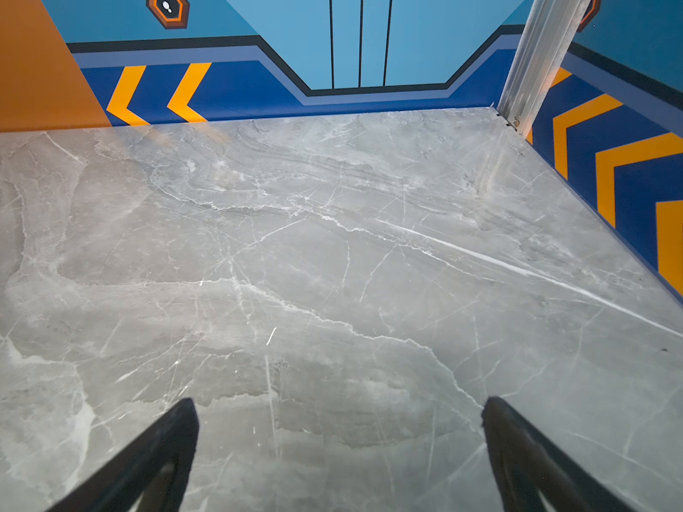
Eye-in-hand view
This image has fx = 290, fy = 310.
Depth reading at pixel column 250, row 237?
24.5 centimetres
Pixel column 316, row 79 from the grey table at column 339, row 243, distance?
27.3 centimetres
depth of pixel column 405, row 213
26.1 centimetres
